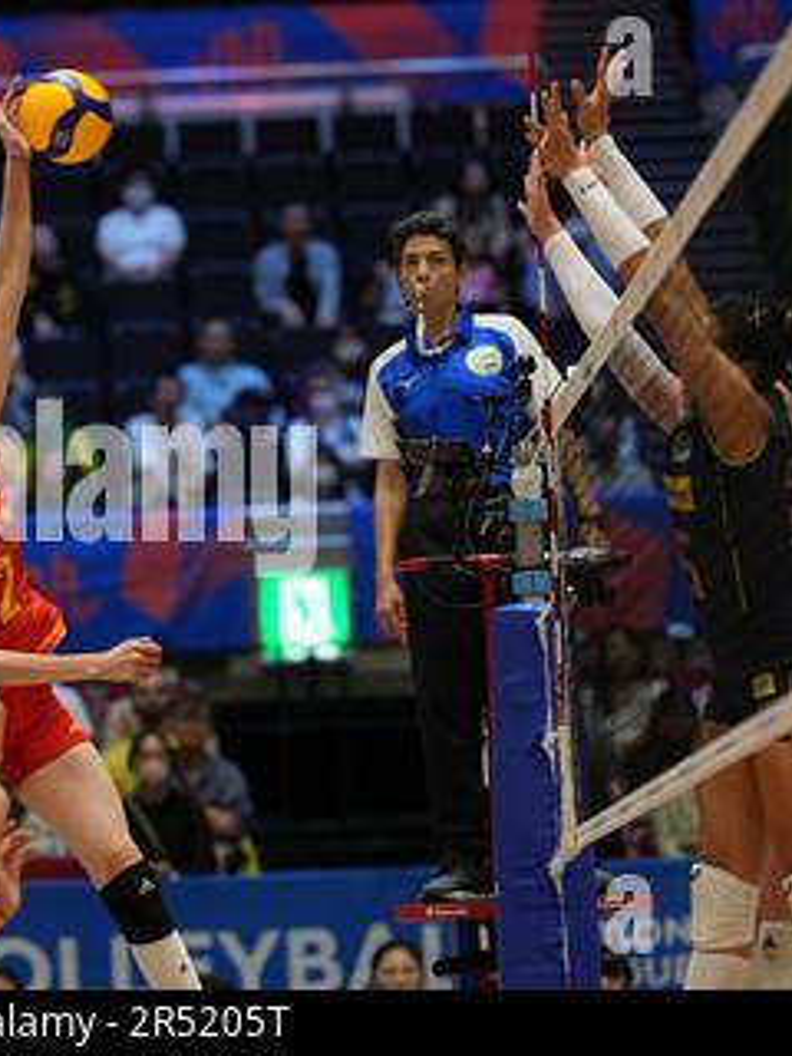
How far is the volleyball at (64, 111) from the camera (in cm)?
821.1
